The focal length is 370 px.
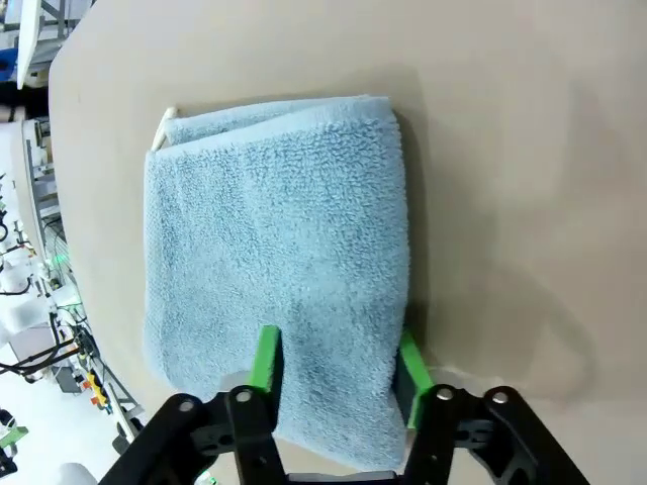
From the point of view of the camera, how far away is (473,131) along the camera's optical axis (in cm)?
10.9

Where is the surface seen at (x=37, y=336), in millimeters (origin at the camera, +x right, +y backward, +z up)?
(-1585, -1543, -483)

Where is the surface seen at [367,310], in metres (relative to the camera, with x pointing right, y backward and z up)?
(0.015, -0.133, -0.023)

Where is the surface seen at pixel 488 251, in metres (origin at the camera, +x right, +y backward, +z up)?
(0.056, -0.118, -0.001)

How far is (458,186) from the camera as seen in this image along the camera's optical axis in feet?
0.39

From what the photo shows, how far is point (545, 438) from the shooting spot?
3.08 inches

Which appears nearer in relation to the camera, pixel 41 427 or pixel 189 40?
pixel 189 40

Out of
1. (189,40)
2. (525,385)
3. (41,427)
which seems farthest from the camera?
(41,427)

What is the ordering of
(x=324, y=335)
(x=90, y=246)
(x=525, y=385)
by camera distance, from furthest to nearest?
(x=90, y=246) > (x=324, y=335) > (x=525, y=385)

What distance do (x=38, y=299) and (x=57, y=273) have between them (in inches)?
15.36

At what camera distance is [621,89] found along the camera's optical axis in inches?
2.93

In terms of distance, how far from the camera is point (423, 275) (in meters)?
0.14

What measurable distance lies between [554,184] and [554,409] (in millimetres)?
86

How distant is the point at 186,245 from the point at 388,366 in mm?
128

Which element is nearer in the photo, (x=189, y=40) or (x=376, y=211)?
(x=376, y=211)

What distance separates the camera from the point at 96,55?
290 mm

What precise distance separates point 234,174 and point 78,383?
9.213 feet

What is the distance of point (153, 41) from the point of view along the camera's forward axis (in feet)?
0.70

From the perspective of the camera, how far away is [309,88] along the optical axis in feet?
0.47

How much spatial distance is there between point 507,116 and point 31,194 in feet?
5.09

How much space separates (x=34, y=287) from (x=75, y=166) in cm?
197.1

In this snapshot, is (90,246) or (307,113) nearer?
(307,113)

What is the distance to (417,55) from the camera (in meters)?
0.11
